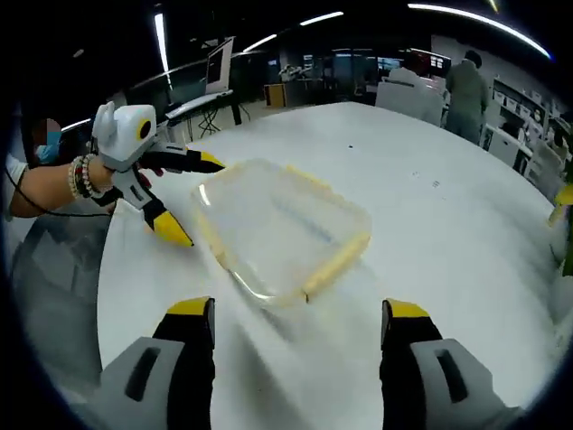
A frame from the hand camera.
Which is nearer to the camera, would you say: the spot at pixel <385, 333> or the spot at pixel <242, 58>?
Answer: The spot at pixel <385, 333>.
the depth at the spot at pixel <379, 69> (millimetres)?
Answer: Around 3178mm.
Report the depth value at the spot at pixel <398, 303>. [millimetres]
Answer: Around 88mm.
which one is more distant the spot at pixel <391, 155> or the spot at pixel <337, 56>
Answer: The spot at pixel <337, 56>.
